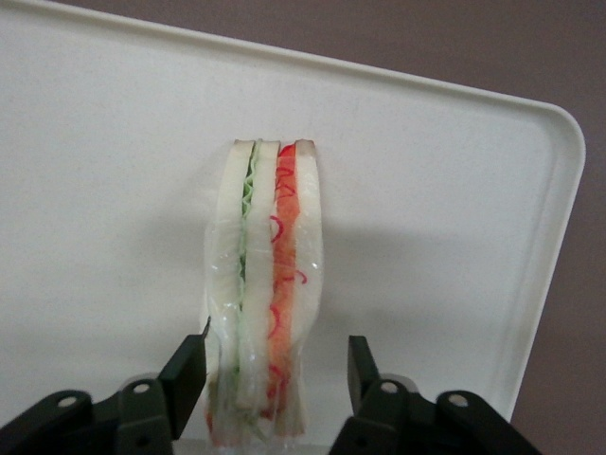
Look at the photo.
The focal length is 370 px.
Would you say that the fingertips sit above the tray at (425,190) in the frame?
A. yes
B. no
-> B
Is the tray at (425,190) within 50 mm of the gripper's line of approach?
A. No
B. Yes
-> A
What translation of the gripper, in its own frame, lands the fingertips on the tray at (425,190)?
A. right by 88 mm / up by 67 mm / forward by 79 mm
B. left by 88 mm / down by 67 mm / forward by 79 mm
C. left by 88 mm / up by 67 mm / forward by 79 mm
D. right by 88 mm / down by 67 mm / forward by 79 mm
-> A
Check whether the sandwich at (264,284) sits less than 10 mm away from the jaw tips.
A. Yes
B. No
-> B
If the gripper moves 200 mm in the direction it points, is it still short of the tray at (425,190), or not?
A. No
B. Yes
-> A
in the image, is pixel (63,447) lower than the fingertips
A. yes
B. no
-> A
